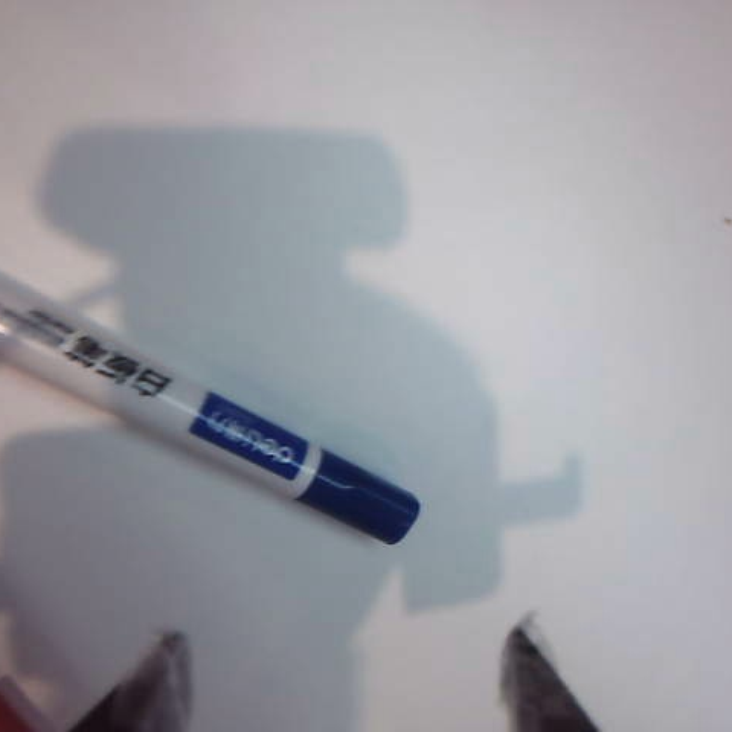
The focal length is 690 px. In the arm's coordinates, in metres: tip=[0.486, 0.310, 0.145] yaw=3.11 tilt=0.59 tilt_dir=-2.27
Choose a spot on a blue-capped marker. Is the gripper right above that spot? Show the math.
Blue-capped marker: at (180, 400)
Going straight down, the gripper lands at: (257, 485)
Gap right in the image ~ -0.018 m
Gap up in the image ~ 0.021 m
Image right, in the arm's axes = (cos(yaw), sin(yaw)) = (cos(3.11), sin(3.11)) = (-1.000, 0.032)
Image up, in the arm's axes = (-sin(yaw), cos(yaw)) = (-0.032, -1.000)
Move = gap right * image right + gap up * image up = -0.018 * (-1.000, 0.032) + 0.021 * (-0.032, -1.000) = (0.017, -0.022) m
Target = tip + move = (0.486, 0.310) + (0.017, -0.022) = (0.503, 0.288) m
Length of the move = sqrt(0.017**2 + (-0.022)**2) = 0.028 m
Lined up (within 0.02 m)? 0.028 >= 0.02, so no
